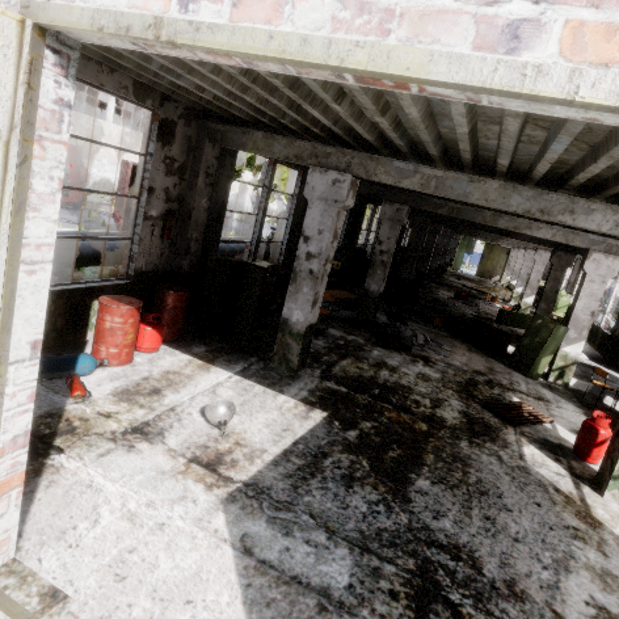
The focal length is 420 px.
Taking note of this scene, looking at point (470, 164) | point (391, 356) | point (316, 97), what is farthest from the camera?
point (391, 356)

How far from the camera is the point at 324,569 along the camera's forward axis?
4116 mm

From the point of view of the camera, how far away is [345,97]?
5018 millimetres

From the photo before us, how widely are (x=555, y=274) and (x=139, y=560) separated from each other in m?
17.6

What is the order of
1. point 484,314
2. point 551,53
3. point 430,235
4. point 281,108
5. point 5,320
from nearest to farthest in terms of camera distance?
point 551,53
point 5,320
point 281,108
point 484,314
point 430,235

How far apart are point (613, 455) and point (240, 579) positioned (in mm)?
6050

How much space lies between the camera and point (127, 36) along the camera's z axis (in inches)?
84.9

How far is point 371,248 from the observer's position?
24.7 meters

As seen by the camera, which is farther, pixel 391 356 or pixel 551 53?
pixel 391 356

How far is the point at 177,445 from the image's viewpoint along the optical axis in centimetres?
543

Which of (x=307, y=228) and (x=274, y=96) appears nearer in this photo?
(x=274, y=96)

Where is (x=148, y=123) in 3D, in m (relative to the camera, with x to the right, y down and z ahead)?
(-2.84, -3.34, 7.50)

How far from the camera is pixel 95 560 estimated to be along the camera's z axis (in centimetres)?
373

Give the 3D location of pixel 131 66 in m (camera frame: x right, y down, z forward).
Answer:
(-2.49, -3.46, 5.91)

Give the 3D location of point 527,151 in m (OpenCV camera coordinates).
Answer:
(2.99, -2.16, 5.44)

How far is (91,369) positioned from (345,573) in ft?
15.1

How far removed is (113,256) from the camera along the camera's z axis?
1025 centimetres

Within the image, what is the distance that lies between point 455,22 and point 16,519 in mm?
4417

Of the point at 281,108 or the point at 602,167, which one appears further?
the point at 281,108

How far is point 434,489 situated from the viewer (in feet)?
18.7

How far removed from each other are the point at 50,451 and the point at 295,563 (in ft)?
9.56

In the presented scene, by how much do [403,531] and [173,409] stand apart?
3450 millimetres

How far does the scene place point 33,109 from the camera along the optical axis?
100 inches
